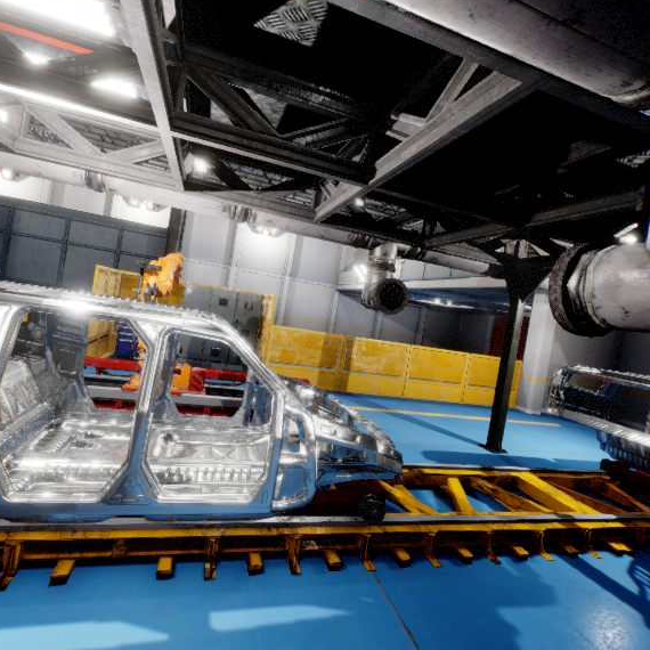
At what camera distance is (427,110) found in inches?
142

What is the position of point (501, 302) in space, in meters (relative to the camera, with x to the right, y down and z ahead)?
(8.47, -1.11, 17.93)

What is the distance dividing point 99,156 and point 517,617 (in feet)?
21.2

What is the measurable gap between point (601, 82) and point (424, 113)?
2.35m

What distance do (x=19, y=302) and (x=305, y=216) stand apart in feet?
13.1

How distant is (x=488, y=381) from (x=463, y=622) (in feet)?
31.0

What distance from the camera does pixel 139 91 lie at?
343cm

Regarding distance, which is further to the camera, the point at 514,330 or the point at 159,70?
the point at 514,330

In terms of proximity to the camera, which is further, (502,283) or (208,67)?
(502,283)

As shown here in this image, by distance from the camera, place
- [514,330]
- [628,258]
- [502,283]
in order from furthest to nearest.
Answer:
1. [502,283]
2. [514,330]
3. [628,258]

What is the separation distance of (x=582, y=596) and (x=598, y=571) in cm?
60

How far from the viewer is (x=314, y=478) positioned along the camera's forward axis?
2.85 meters

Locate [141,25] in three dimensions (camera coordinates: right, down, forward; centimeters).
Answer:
(-97, -158, 183)

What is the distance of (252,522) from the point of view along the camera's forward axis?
302 centimetres

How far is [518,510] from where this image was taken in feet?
14.9

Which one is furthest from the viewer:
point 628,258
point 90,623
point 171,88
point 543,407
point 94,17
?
point 543,407

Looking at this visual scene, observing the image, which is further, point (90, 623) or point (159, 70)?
point (159, 70)

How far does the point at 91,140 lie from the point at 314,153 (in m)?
18.1

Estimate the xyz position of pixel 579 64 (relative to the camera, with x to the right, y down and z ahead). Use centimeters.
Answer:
(104, -107, 149)

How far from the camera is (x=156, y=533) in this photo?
274 cm

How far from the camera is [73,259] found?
48.8ft

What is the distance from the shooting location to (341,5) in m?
1.55

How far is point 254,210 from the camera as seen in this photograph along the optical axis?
5444mm
